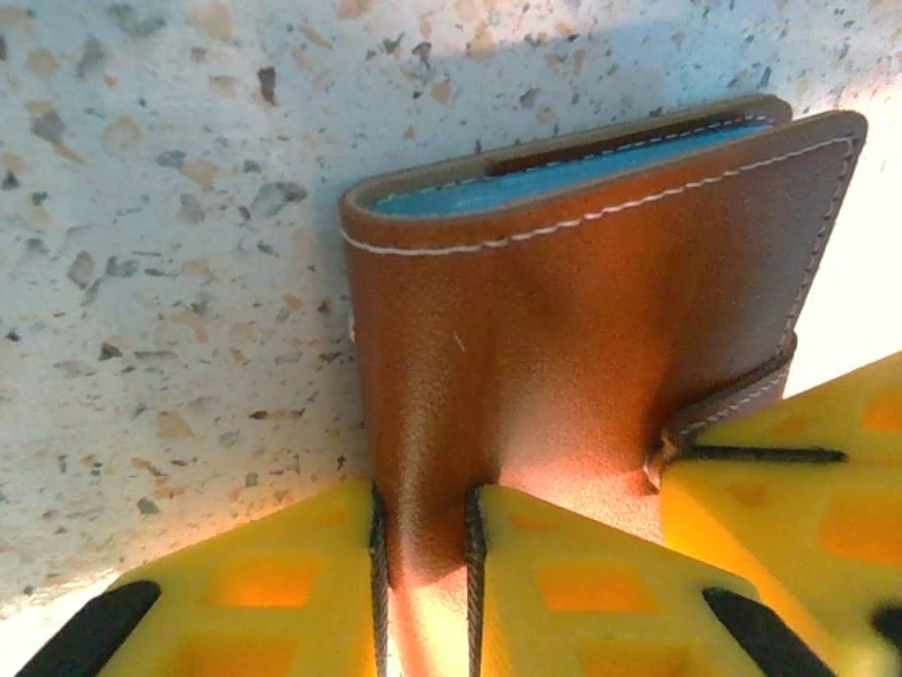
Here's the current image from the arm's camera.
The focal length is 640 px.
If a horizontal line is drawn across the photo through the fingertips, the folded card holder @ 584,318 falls above it.
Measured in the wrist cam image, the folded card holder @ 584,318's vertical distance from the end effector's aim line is 3.4 centimetres up.
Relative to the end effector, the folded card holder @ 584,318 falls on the right.
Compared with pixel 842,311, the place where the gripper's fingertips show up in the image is lower.
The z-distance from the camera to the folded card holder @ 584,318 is 7.7 centimetres.
